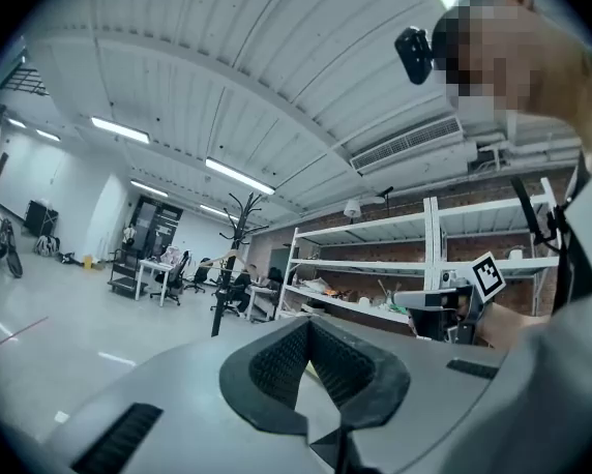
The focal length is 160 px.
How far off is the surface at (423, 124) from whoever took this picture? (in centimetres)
115.2 centimetres

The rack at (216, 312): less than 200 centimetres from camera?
yep

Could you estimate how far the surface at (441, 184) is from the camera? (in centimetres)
142.0 centimetres

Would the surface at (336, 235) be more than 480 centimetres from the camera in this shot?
nope

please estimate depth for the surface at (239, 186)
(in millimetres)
3118 millimetres

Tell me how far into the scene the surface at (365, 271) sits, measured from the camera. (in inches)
79.3 inches

